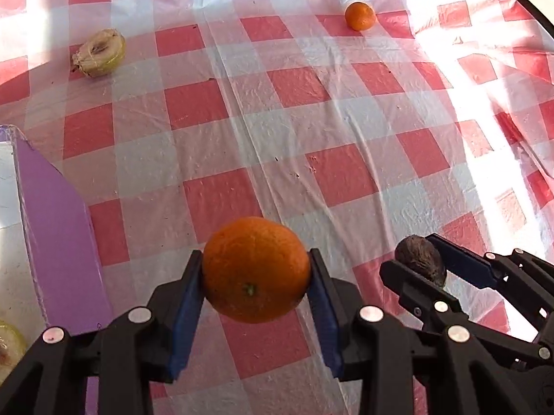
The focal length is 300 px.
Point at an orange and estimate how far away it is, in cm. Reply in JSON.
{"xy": [257, 263], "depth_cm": 9.8}
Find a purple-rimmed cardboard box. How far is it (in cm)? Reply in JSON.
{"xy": [21, 272], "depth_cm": 19.5}
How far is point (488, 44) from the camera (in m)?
0.31
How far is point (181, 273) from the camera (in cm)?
21.9
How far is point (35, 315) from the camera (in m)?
0.18
